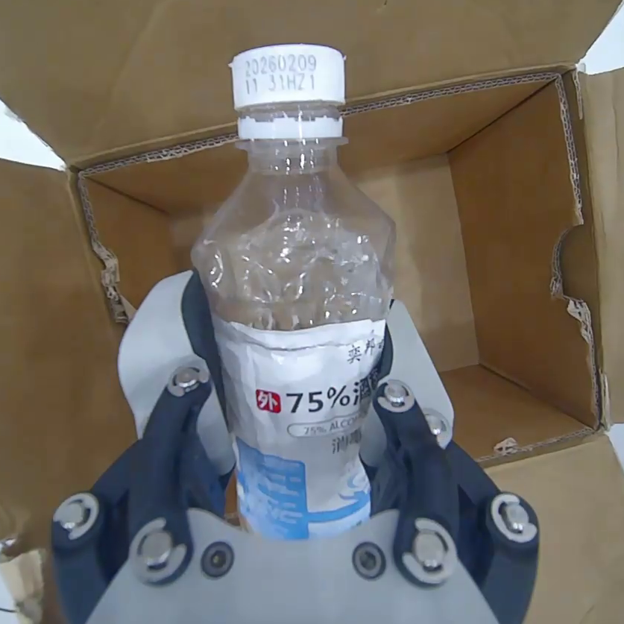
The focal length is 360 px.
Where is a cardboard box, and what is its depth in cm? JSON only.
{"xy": [593, 268], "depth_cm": 21.9}
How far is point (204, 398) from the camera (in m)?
0.091
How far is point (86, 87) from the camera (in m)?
0.155
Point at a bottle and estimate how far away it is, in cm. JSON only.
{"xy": [294, 259], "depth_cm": 8.8}
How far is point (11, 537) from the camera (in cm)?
13.1
